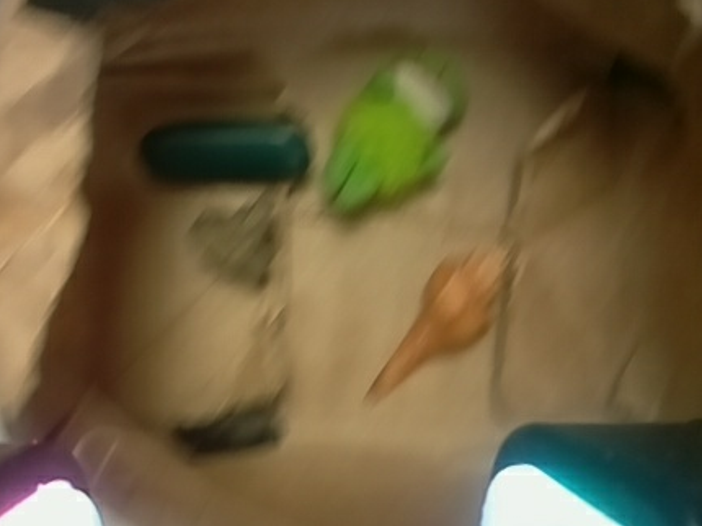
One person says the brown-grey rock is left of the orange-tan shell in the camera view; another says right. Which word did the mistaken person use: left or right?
right

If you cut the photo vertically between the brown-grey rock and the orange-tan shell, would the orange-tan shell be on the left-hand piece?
no

